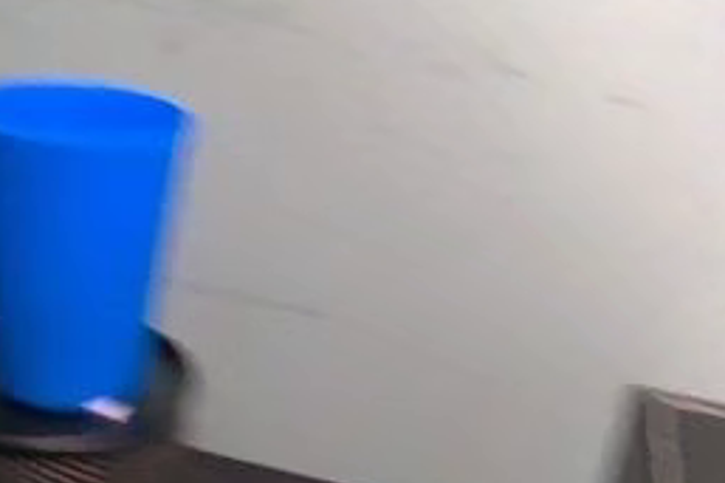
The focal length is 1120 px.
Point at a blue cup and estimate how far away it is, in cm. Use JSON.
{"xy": [77, 162], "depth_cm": 27.5}
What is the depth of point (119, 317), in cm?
30.5
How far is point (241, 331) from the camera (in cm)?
76.4
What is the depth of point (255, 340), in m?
0.763
